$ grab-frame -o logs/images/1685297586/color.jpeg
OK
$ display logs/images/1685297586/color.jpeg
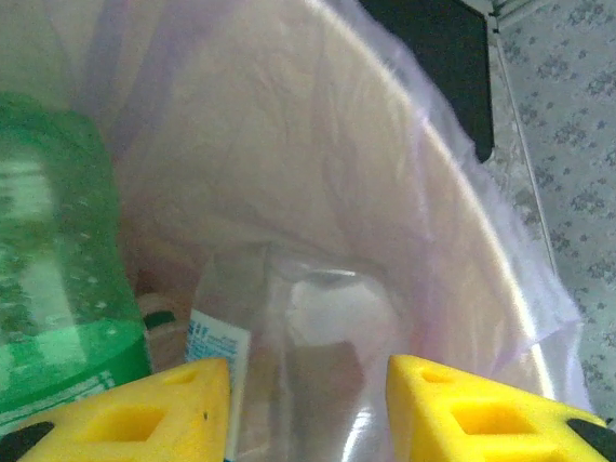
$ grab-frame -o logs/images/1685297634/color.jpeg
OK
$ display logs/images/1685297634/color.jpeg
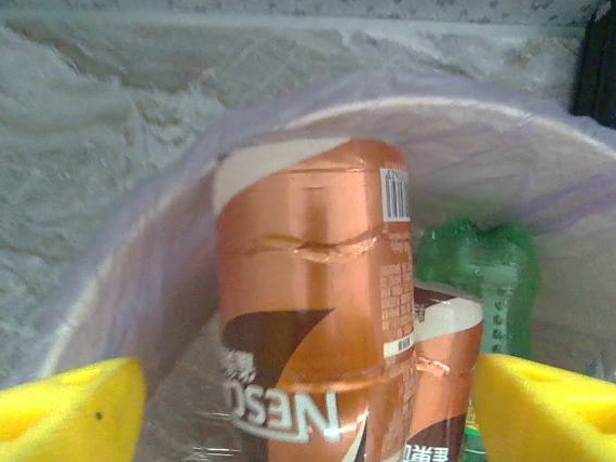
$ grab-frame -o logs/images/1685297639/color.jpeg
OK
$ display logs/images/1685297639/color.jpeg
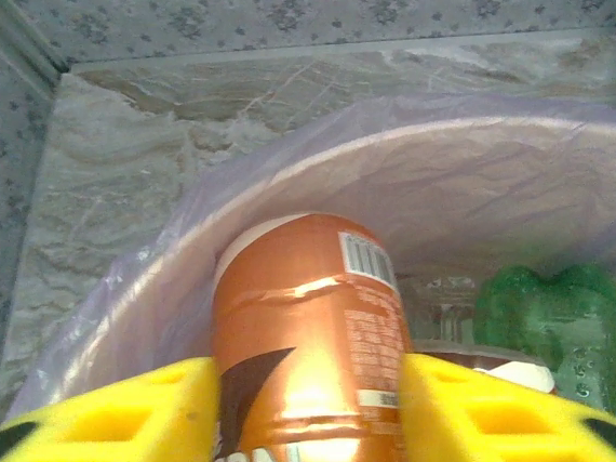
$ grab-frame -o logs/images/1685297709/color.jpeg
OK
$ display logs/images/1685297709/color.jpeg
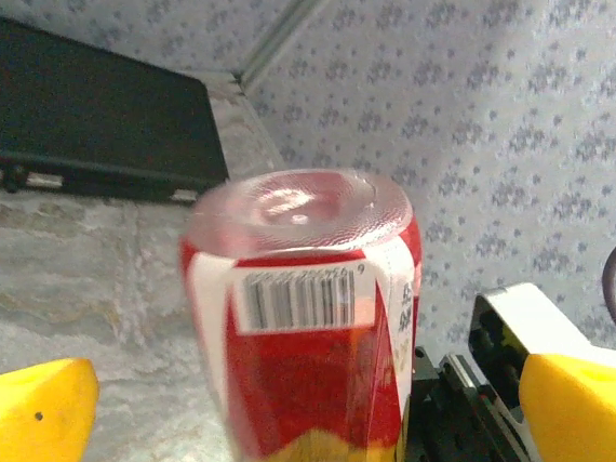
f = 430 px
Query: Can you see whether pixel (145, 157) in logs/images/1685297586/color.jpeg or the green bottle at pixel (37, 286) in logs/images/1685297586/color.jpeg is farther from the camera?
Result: pixel (145, 157) in logs/images/1685297586/color.jpeg
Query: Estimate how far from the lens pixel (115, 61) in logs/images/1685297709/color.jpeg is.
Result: about 22.0 inches
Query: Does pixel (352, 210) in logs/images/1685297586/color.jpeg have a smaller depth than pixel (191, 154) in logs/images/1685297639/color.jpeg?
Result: yep
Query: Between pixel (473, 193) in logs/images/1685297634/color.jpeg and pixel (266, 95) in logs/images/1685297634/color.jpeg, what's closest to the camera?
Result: pixel (473, 193) in logs/images/1685297634/color.jpeg
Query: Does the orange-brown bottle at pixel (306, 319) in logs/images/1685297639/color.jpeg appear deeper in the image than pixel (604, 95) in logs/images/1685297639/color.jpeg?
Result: nope
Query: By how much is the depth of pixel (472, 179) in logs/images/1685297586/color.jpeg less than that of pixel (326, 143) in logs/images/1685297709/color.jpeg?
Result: 28.6 inches
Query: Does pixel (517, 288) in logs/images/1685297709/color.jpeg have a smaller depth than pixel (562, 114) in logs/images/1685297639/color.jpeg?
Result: nope
